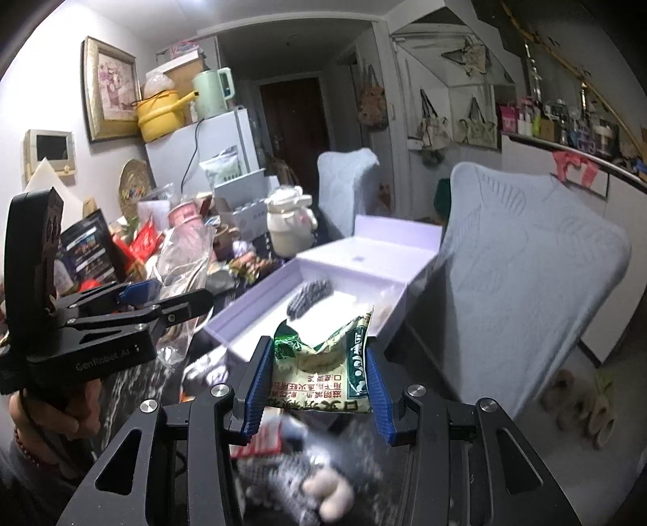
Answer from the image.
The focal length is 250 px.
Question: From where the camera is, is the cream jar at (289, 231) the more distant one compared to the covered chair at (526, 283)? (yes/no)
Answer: Yes

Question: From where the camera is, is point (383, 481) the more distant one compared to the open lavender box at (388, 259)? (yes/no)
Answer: No

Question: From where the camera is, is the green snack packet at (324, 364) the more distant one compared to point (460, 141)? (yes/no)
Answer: No

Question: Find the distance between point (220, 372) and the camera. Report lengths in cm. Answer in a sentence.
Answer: Point (220, 372) lies at roughly 26.8 cm from the camera.

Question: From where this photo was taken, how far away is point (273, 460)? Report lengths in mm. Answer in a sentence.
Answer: Point (273, 460) is at a depth of 175 mm.

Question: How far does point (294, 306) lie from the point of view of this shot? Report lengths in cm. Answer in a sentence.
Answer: The camera is separated from point (294, 306) by 40.7 cm.

